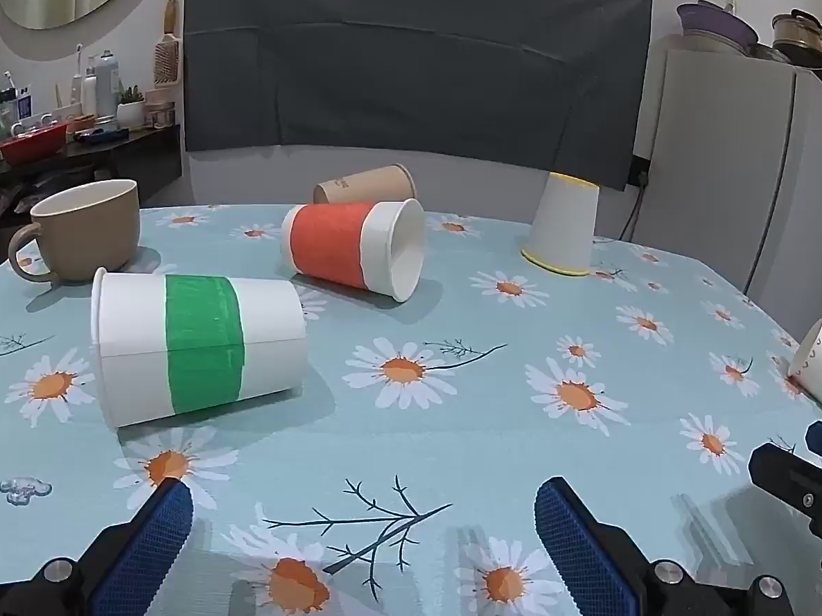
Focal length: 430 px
> Measure the width of the orange-banded cup from the image.
A: 2.6 cm B: 5.7 cm
B: 5.7 cm
> Measure longest side of the orange-banded cup.
A: 10.6 cm B: 5.3 cm
A: 10.6 cm
> Checking: how far is the beige mug at (86, 228) from my camera right now?
A: 12.6 cm B: 6.0 cm C: 26.6 cm D: 2.8 cm
C: 26.6 cm
> Tell me how far into the scene the orange-banded cup sits, measured from the camera.
A: 80.5 cm B: 15.0 cm C: 26.3 cm D: 46.0 cm
C: 26.3 cm
